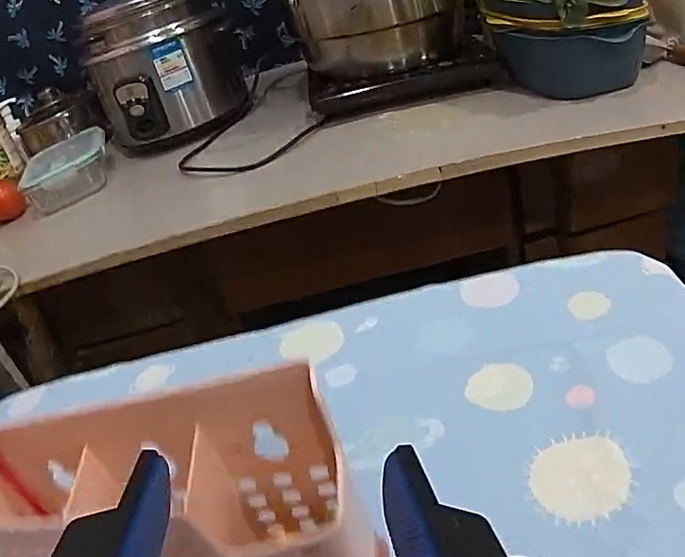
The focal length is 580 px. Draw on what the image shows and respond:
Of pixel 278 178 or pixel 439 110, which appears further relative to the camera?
pixel 439 110

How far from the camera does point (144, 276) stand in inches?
31.92

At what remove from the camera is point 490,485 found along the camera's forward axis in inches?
12.77

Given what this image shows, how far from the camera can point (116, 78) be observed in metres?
0.83

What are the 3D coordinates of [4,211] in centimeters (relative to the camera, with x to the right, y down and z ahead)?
(-56.4, -12.3, 86.5)

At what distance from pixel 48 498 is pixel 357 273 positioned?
1.907ft

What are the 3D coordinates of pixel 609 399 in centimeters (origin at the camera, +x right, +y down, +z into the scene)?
(17.7, 7.5, 35.0)

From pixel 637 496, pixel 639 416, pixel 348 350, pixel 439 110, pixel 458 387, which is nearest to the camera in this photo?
pixel 637 496

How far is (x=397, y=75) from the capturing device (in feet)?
2.58

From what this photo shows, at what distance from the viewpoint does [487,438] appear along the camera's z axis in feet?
1.16

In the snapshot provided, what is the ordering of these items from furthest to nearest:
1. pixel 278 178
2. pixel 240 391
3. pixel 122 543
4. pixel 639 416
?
pixel 278 178
pixel 639 416
pixel 240 391
pixel 122 543

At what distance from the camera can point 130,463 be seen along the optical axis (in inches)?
10.34

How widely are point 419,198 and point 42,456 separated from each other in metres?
0.58

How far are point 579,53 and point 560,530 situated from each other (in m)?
0.58

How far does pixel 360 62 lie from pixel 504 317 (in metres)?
0.49

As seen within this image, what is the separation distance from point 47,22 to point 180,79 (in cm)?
46.3

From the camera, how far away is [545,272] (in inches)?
18.76

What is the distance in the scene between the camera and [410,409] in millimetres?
391

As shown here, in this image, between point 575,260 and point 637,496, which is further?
point 575,260

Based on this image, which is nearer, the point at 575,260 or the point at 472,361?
the point at 472,361

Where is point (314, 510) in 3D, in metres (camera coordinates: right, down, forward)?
(-0.013, 0.120, 0.288)

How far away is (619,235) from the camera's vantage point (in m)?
0.82

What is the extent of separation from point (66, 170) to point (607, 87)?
0.78 meters
